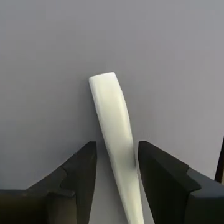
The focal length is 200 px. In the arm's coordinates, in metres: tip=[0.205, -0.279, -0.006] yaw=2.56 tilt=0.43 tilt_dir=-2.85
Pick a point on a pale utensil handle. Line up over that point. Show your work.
Pale utensil handle: at (114, 127)
Going straight down, the gripper lands at: (116, 148)
Offset right in the picture ≈ -0.003 m
Offset up in the picture ≈ 0.012 m
Picture right, in the arm's axes = (cos(yaw), sin(yaw)) = (cos(2.56), sin(2.56)) = (-0.836, 0.549)
Picture up, in the arm's axes = (-sin(yaw), cos(yaw)) = (-0.549, -0.836)
Move = offset right × picture right + offset up × picture up = -0.003 × (-0.836, 0.549) + 0.012 × (-0.549, -0.836) = (-0.004, -0.012) m
Target = tip + move = (0.205, -0.279) + (-0.004, -0.012) = (0.201, -0.291) m
Distance to move = √((-0.004)² + (-0.012)²) = 0.013 m
Lined up before moving (within 0.02 m)? 0.013 < 0.02, so yes
